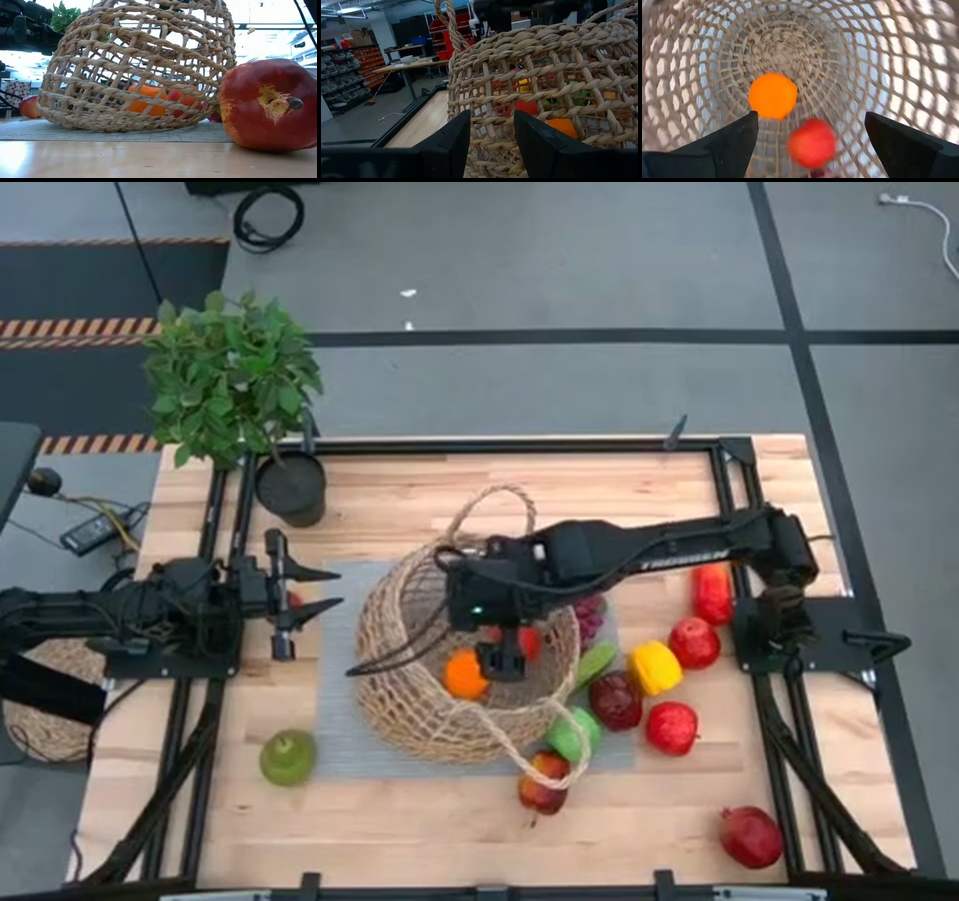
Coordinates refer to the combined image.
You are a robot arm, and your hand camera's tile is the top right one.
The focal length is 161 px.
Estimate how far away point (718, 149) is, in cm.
6.1
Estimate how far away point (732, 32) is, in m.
0.29
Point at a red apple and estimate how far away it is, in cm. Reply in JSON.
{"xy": [812, 143], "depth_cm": 20.6}
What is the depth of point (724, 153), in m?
0.07
